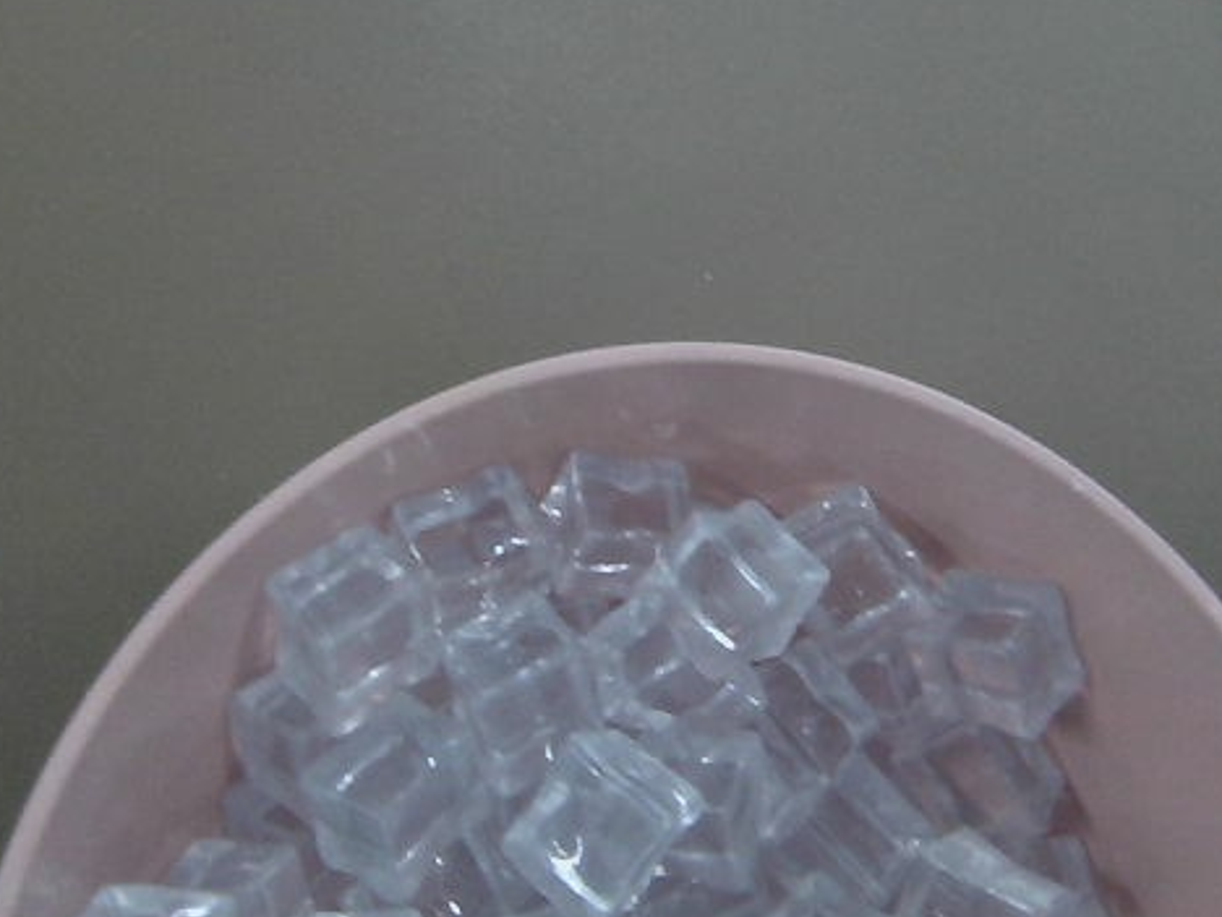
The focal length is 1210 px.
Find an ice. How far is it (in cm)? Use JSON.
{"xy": [604, 821], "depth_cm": 20.7}
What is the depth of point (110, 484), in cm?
28.0
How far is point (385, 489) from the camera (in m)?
0.206
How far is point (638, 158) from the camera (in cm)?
32.4
